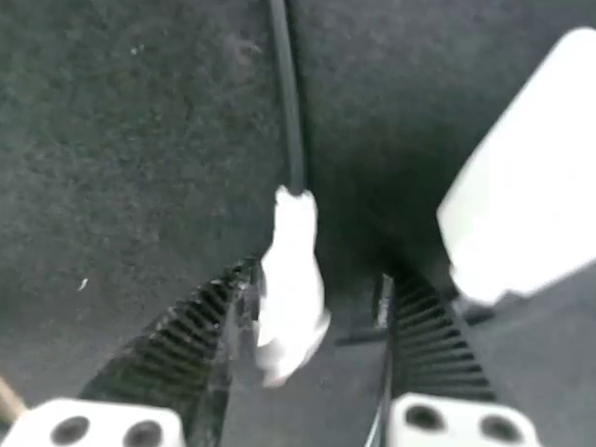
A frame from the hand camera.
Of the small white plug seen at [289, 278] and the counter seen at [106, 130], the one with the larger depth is the small white plug.
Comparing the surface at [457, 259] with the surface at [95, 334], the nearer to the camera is the surface at [457, 259].
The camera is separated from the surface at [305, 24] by 3.2 inches.
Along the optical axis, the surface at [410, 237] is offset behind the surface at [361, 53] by 1.2 inches.
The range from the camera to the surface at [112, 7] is 3.1 inches.
